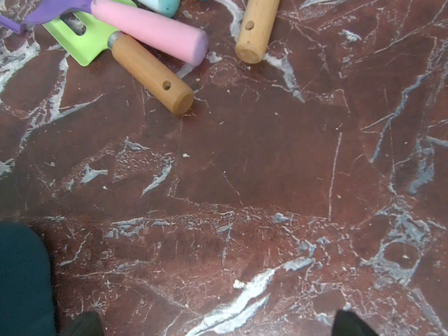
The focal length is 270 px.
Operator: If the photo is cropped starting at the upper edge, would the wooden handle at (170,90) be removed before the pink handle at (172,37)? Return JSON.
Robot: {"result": "no"}
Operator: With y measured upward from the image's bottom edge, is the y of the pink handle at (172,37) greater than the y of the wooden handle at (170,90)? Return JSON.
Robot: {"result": "yes"}
